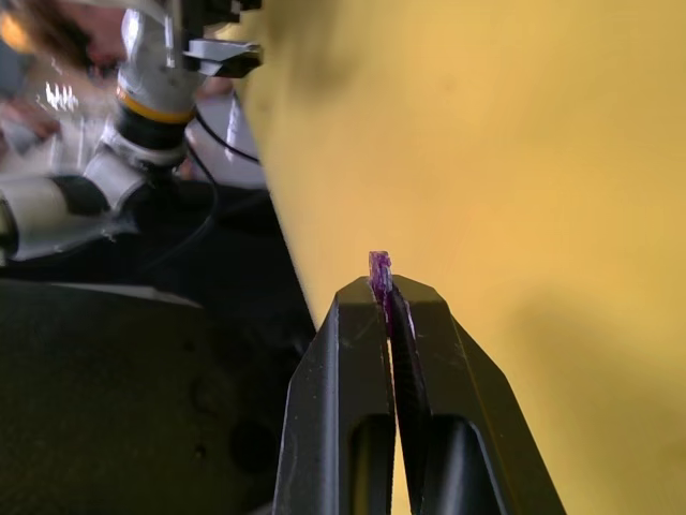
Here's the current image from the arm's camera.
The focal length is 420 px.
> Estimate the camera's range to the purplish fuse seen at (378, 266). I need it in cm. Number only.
10.0
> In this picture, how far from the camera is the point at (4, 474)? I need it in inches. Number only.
7.2
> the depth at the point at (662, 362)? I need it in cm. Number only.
7.4
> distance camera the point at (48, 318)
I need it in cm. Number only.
23.4
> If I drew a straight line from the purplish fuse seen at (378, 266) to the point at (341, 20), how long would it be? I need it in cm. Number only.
13.6
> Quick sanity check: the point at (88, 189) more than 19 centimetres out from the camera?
yep
